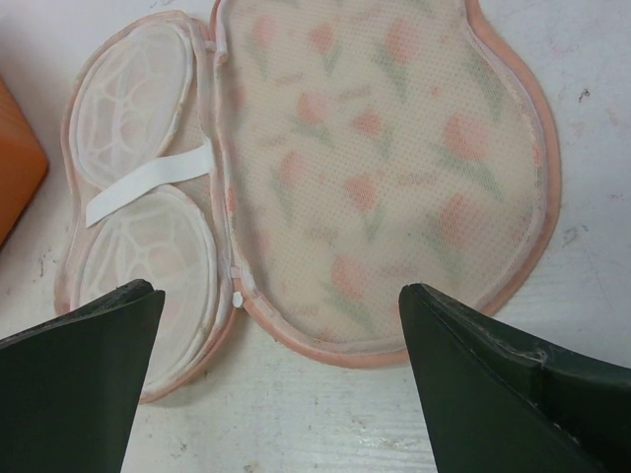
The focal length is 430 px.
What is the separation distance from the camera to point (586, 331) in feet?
0.640

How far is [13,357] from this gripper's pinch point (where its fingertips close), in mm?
86

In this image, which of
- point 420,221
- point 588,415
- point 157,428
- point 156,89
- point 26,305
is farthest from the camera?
point 26,305

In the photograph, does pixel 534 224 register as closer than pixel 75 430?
No

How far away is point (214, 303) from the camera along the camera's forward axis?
266 mm

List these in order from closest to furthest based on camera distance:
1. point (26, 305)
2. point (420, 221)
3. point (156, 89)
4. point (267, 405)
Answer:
point (420, 221)
point (267, 405)
point (156, 89)
point (26, 305)

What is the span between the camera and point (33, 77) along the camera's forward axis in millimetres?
485

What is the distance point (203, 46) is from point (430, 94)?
0.179m

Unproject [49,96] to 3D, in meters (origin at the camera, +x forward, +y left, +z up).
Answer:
(0.458, 0.299, 0.158)

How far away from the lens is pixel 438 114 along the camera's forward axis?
0.805 feet

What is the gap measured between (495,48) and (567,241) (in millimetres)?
111

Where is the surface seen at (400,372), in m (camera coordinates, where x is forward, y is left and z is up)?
(0.228, -0.044, -0.072)

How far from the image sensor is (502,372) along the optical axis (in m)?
0.084

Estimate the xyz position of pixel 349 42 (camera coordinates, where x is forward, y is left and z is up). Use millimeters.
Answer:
(282, -22, 127)

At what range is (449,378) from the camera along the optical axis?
0.109 m

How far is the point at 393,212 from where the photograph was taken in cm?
24.6

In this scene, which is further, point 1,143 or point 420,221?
point 1,143

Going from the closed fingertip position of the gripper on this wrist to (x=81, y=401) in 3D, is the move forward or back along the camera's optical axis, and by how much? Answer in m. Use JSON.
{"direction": "back", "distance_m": 0.059}

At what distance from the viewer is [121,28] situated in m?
0.415

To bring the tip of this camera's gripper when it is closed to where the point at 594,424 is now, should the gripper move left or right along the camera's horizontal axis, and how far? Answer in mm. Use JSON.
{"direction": "right", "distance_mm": 51}

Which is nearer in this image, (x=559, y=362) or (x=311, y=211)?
(x=559, y=362)

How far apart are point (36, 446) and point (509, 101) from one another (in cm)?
24.2

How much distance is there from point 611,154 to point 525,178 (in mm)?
36

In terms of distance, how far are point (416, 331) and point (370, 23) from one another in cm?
21.9

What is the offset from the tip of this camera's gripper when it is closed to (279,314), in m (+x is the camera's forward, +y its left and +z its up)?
(0.113, 0.009, -0.030)

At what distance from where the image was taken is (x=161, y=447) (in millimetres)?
293

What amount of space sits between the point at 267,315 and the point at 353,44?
183 millimetres
